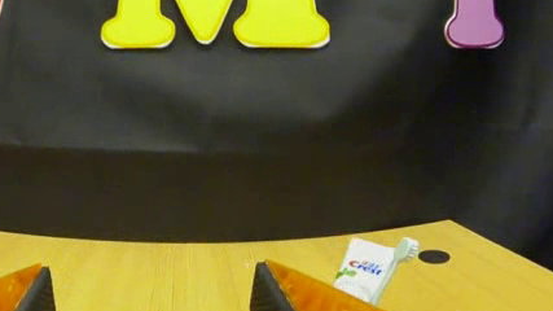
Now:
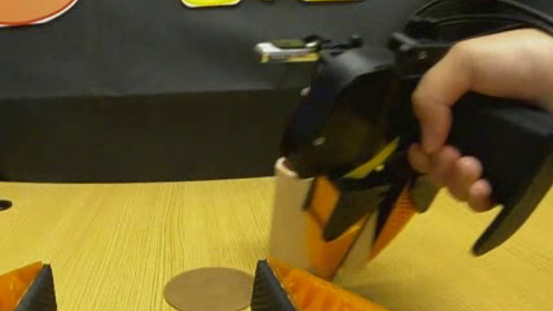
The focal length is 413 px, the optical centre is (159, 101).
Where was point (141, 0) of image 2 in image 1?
[59, 36]
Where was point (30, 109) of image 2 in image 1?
out of view
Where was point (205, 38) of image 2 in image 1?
[125, 86]
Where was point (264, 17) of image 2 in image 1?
[197, 65]
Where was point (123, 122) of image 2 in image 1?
[28, 171]
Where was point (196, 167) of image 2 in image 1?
[107, 226]
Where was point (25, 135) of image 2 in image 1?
out of view
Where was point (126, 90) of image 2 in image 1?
[31, 137]
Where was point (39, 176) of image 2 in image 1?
out of view
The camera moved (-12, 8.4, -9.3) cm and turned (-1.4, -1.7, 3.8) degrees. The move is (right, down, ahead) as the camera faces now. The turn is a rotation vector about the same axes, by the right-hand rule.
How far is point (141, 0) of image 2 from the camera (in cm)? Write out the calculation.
In image 1: (59, 36)
Lens distortion: too large to triangulate
Depth: about 73.0 cm
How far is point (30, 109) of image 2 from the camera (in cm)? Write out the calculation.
In image 1: out of view, so can't triangulate
Depth: about 74.0 cm
